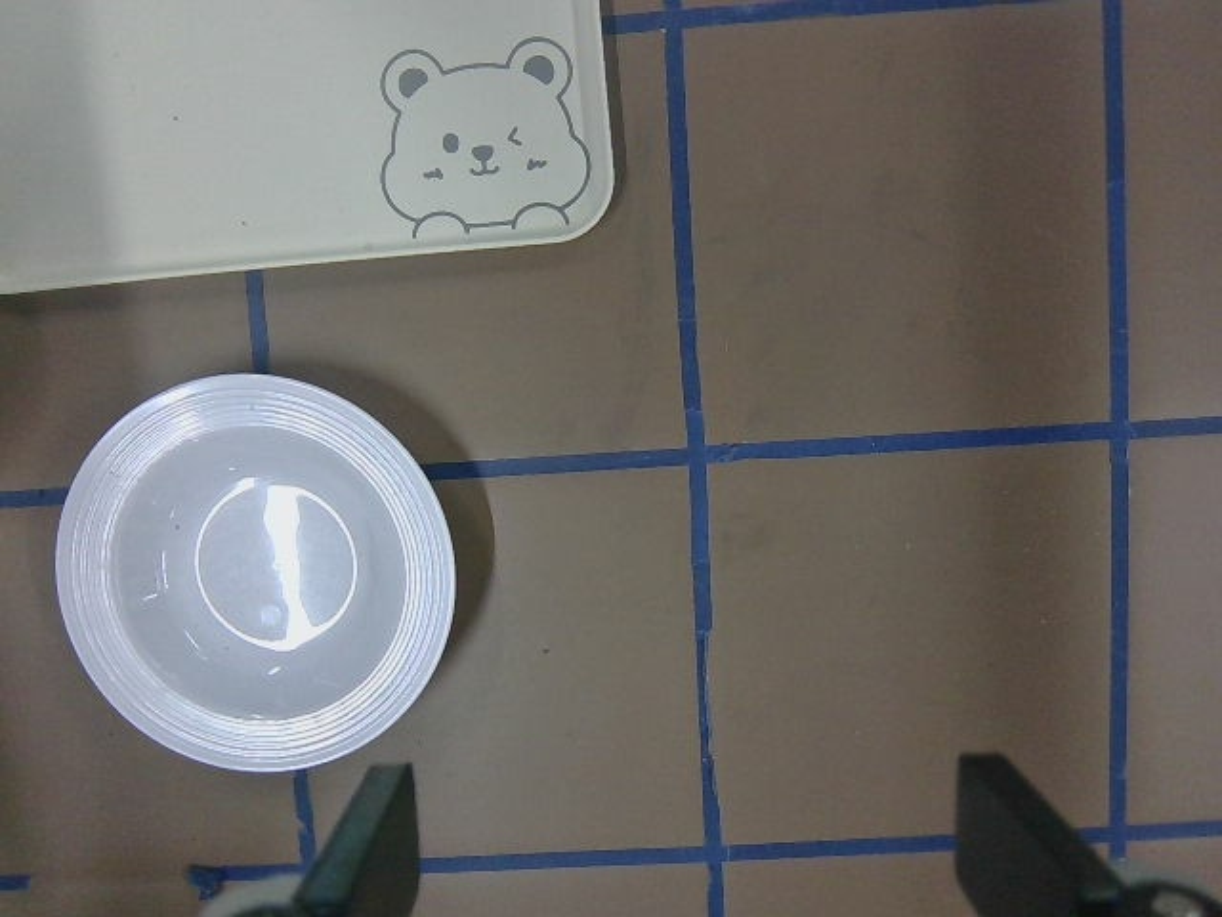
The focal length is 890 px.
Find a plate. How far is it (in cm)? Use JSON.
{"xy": [256, 554], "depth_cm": 51.6}
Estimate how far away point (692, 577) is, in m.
0.517
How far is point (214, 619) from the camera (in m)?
0.518
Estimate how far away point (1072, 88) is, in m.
0.477
